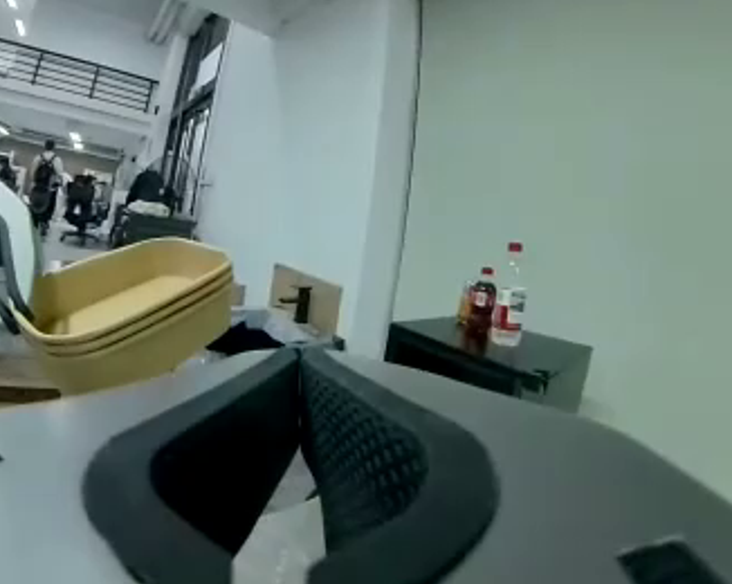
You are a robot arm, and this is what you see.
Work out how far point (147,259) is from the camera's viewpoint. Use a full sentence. The range from the camera to point (147,259) is 26.7 cm.
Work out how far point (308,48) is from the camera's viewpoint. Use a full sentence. The range from the camera to point (308,48) is 162.4 cm.
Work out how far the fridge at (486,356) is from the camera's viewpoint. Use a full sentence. The range from the camera to the fridge at (486,356) is 64.9 cm.
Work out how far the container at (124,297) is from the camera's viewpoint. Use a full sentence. The range from the camera to the container at (124,297) is 25.2 cm.
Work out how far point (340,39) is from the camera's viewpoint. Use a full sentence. The range from the camera to point (340,39) is 143.5 cm.
